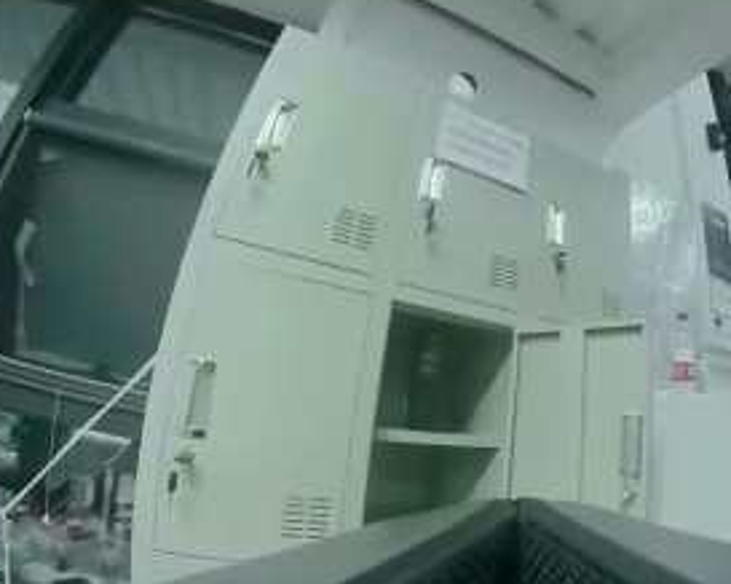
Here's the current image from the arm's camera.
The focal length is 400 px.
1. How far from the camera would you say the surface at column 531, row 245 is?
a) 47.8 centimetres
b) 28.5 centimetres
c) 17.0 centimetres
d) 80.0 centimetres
d
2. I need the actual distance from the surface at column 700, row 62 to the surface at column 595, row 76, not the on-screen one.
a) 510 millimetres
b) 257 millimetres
a
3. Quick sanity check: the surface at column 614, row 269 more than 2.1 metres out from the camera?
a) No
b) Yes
a
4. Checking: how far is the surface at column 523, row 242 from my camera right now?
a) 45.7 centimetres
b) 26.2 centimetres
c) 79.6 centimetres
c
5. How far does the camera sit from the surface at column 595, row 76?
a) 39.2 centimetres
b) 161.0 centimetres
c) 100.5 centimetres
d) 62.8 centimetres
b
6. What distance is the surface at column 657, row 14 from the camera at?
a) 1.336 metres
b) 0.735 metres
a
